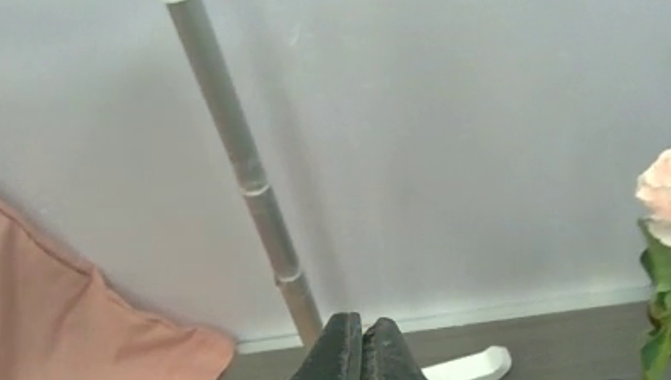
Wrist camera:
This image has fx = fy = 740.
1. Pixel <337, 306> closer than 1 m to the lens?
yes
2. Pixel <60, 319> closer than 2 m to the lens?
yes
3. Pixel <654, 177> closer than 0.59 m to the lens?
yes
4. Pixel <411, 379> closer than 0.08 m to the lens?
no
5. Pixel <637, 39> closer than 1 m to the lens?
yes
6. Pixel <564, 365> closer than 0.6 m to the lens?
no
